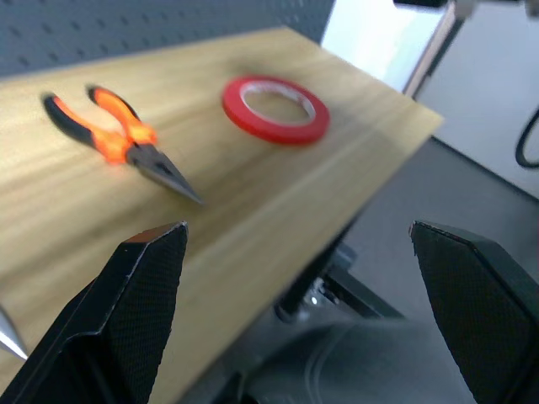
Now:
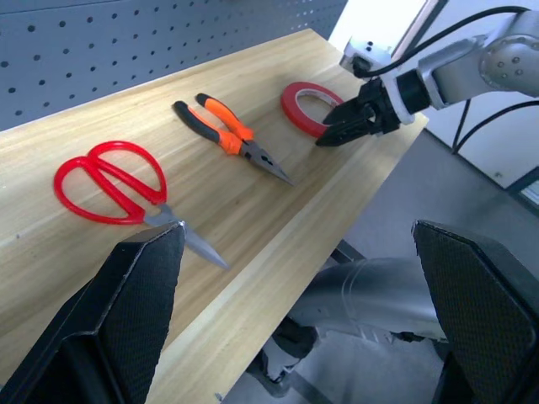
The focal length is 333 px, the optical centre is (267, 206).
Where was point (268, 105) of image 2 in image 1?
[202, 103]
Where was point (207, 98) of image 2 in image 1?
[100, 90]
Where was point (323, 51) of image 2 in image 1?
[300, 48]
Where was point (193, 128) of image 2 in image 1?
[62, 129]
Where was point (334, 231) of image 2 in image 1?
[267, 279]
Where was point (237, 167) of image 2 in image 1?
[122, 182]
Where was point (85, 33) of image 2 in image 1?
out of view
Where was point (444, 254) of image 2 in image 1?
on the gripper
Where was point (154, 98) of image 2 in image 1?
[23, 94]
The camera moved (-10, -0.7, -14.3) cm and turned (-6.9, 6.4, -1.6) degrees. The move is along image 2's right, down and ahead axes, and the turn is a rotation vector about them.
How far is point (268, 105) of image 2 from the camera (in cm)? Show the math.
Same point in image 1: (202, 103)
Lens distortion: small
With the camera's turn undone = (202, 103) rotated by (6.9, -6.4, 1.6) degrees = (162, 51)
Shift in x = 162 - 268 = -106 px
Pixels from centre = 162 - 267 = -105 px
Depth = (focal length * move right - pixels from centre * move ahead) / shift = (333 * (-10) - (-105) * (-14.3)) / (-106) = (-3330 - 1501.5) / (-106) = -4831.5 / (-106) = 45.6 cm
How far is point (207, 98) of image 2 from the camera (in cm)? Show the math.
Same point in image 1: (100, 90)
Lens distortion: small
With the camera's turn undone = (100, 90) rotated by (6.9, -6.4, 1.6) degrees = (44, 27)
Shift in x = 44 - 207 = -163 px
Pixels from centre = 44 - 267 = -223 px
Depth = (focal length * move right - pixels from centre * move ahead) / shift = (333 * (-10) - (-223) * (-14.3)) / (-163) = (-3330 - 3188.9) / (-163) = -6518.9 / (-163) = 40.0 cm
